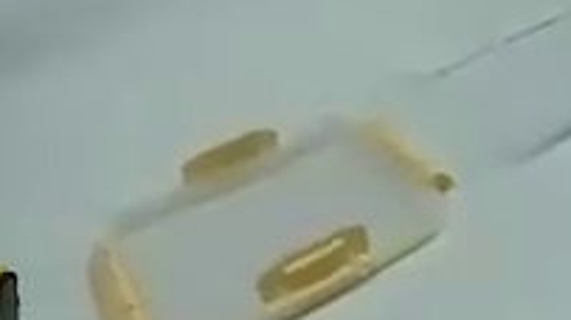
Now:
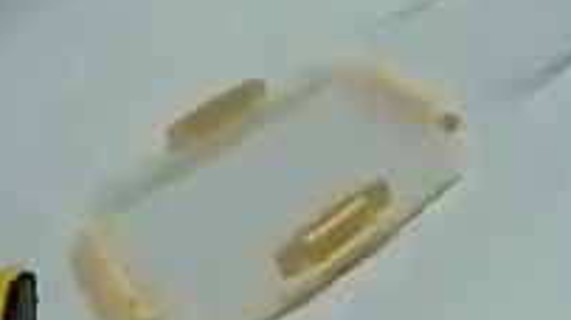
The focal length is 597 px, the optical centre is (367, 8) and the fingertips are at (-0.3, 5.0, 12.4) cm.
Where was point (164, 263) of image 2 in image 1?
[164, 279]
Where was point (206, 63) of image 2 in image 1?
[230, 106]
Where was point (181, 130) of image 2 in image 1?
[196, 166]
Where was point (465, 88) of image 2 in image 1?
[463, 152]
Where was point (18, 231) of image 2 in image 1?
[40, 239]
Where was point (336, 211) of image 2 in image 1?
[315, 249]
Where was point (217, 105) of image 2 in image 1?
[231, 148]
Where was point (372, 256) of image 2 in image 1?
[351, 292]
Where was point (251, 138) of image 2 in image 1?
[258, 183]
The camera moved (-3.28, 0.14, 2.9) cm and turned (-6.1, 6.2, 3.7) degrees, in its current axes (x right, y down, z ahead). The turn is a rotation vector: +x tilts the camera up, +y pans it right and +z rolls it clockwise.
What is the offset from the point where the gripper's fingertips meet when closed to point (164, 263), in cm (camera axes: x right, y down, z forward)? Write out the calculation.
In image 1: (164, 279)
Lens distortion: significant, but it mostly cancels in the depth
Without the rotation = (164, 279) rotated by (6.1, -6.2, -3.7) degrees = (116, 229)
Shift in x = 116 - 164 = -48 px
Pixels from centre = 116 - 367 = -251 px
Depth = (focal length * move right - pixels from centre * move ahead) / shift = (597 * (-3.28) - (-251) * 2.9) / (-48) = (-1958.16 - (-727.9)) / (-48) = -1230.26 / (-48) = 25.6 cm
Right of the camera: about -9.8 cm
Down from the camera: about 12.3 cm
Offset = (right, down, depth) - fingertips = (-9.8, 12.3, 25.6) - (-0.3, 5.0, 12.4) = (-9.5, 7.3, 13.2) cm
Would closing now pinch that exact spot? no
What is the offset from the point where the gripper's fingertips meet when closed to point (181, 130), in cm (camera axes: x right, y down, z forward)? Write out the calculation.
In image 1: (196, 166)
Lens distortion: significant, but it mostly cancels in the depth
Without the rotation = (196, 166) rotated by (6.1, -6.2, -3.7) degrees = (137, 117)
Shift in x = 137 - 181 = -44 px
Pixels from centre = 137 - 367 = -230 px
Depth = (focal length * move right - pixels from centre * move ahead) / shift = (597 * (-3.28) - (-230) * 2.9) / (-44) = (-1958.16 - (-667)) / (-44) = -1291.16 / (-44) = 29.3 cm
Right of the camera: about -9.6 cm
Down from the camera: about 6.3 cm
Offset = (right, down, depth) - fingertips = (-9.6, 6.3, 29.3) - (-0.3, 5.0, 12.4) = (-9.3, 1.3, 16.9) cm
Would closing now pinch that exact spot? no
